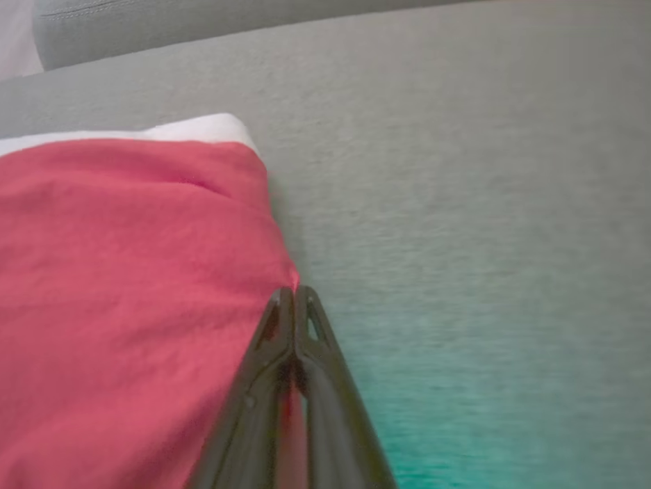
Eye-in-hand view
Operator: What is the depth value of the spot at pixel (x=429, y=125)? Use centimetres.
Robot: About 16.5 centimetres.
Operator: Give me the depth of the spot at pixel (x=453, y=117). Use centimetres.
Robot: About 16.6 centimetres.
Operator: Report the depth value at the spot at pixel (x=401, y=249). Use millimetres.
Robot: About 132 millimetres.
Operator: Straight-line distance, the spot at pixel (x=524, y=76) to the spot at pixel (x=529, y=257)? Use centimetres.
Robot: About 10.3 centimetres.
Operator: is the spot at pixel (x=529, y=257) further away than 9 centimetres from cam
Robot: Yes.
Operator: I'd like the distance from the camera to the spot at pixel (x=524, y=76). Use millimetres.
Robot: About 179 millimetres.
